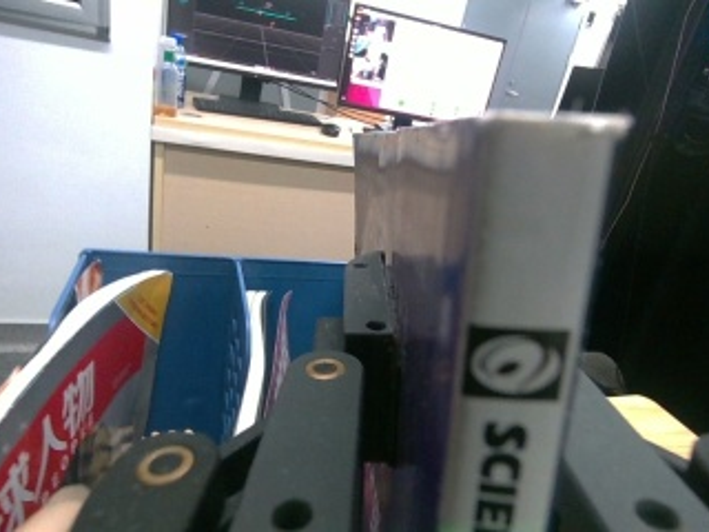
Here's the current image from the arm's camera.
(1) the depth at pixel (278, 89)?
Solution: 1.90m
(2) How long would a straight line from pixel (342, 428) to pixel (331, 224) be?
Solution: 1.55m
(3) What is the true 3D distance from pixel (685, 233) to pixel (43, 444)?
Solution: 1.83m
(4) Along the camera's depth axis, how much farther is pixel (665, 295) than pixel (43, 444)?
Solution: 1.43m
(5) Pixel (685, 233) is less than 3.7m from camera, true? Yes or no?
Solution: yes
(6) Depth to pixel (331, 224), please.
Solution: 1.60m
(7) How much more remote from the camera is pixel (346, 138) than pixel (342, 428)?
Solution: 1.55m
